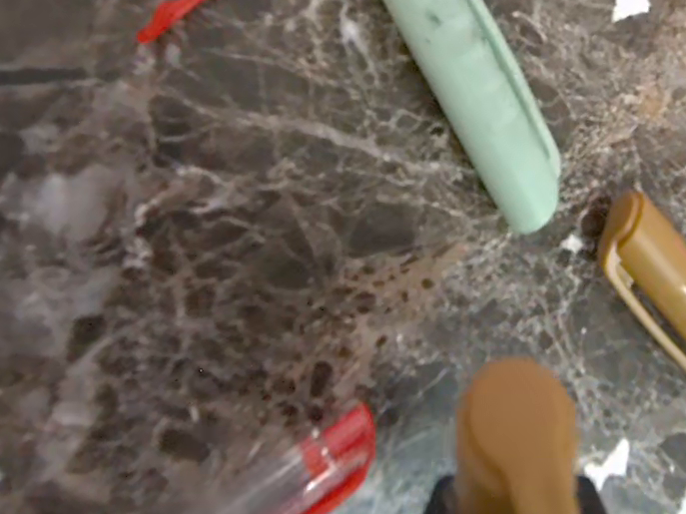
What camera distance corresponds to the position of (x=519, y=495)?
7.1 cm

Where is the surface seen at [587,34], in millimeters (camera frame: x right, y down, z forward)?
(51, -44, 130)

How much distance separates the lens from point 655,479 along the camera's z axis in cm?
14.6

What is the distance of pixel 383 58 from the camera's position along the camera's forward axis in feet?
0.403

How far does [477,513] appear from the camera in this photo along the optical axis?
0.076 meters

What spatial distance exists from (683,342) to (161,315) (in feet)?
0.345

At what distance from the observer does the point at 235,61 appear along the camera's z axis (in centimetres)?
11.8

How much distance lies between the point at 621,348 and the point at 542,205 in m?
0.041

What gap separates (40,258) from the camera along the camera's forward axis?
117 millimetres

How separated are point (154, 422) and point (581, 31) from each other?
0.103 m

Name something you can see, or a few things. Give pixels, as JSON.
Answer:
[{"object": "tan-brown pen cap", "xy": [515, 435]}]

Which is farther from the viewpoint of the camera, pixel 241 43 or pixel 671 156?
pixel 671 156

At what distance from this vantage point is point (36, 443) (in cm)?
12.1

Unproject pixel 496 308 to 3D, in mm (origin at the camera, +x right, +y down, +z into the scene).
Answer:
(31, 10, 134)

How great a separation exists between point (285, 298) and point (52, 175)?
4.0 centimetres

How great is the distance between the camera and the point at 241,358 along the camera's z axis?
0.410 feet

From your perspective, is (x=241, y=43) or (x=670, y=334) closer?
(x=241, y=43)
